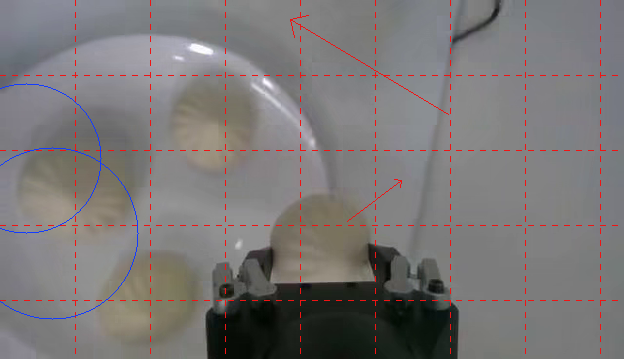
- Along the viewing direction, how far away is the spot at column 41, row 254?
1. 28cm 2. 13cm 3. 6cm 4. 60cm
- 1.
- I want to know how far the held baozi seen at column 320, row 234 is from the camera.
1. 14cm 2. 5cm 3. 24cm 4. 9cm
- 3.
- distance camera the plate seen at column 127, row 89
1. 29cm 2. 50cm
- 1.
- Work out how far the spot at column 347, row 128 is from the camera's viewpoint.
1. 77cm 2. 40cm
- 2.
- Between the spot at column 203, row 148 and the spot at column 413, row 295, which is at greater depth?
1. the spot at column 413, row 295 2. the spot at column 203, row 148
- 2.
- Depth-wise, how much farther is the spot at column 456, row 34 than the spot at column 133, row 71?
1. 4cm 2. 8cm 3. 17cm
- 3.
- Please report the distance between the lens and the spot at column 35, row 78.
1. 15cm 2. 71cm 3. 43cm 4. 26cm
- 4.
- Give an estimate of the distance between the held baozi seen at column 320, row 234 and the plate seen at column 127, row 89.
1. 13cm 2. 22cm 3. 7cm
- 2.
